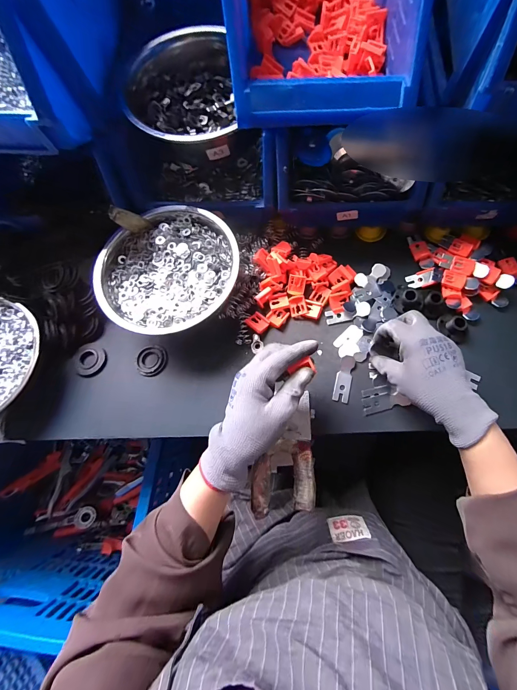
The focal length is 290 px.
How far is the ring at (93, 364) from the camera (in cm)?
41.9
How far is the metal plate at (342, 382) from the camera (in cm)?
39.8
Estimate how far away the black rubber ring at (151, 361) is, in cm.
41.8
